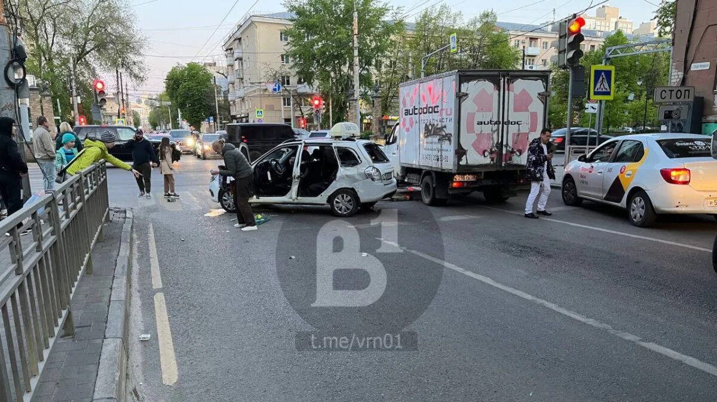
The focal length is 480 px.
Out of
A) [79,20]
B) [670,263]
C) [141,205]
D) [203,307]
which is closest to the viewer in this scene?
[203,307]

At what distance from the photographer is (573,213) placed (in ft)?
33.5

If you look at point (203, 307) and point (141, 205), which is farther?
point (141, 205)

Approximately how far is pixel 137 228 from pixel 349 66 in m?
36.5

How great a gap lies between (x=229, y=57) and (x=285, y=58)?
1866 cm

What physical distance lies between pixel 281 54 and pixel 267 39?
2.44 meters

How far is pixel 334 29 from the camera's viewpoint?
4200cm

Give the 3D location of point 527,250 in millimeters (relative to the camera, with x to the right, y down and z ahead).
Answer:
(2535, 742, 7199)

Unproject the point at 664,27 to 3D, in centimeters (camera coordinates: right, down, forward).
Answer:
(1704, -966, 2683)

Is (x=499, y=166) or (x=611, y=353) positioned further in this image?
(x=499, y=166)

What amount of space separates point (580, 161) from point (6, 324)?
10.8 m

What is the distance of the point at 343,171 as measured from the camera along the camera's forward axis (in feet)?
33.0

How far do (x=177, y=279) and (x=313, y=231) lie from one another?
3122 mm

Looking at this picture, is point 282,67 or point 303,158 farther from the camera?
point 282,67

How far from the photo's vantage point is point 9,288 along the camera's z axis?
8.39 ft

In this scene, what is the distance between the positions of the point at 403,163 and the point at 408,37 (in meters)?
41.7

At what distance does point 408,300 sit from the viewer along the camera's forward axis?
5.20 metres

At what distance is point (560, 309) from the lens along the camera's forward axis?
4871 mm

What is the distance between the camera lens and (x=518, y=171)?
1095 centimetres

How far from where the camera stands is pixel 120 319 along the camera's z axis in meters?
4.18

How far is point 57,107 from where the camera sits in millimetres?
48656

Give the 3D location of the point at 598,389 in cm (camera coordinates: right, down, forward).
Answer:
(168, 132, 338)

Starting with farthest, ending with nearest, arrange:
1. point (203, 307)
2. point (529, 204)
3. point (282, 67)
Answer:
point (282, 67), point (529, 204), point (203, 307)
